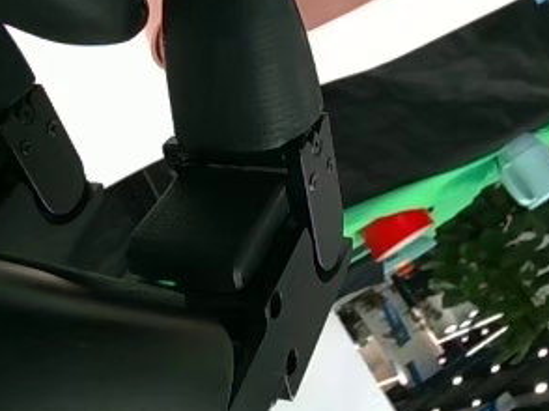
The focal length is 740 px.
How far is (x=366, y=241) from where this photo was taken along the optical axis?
3.273ft

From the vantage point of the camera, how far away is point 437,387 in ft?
18.745

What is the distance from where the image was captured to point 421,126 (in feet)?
3.185

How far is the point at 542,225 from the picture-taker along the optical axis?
13.038 ft

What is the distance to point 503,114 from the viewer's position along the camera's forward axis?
39.79 inches

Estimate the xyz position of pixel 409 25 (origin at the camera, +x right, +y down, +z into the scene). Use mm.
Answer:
(124, -166, 670)

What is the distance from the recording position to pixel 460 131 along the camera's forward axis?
0.982 meters

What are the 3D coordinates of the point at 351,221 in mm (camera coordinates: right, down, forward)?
(98, 19, 945)

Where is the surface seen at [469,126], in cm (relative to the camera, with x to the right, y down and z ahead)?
(26.1, -10.7, 98.8)

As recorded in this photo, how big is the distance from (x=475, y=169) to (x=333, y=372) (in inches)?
46.58

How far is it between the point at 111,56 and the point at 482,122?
0.697 m

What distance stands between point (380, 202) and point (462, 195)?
0.779ft

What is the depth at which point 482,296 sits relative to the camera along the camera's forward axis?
3.914m

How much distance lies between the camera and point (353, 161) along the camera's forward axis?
930mm

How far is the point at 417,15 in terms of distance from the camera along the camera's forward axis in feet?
2.171

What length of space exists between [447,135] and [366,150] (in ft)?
0.385
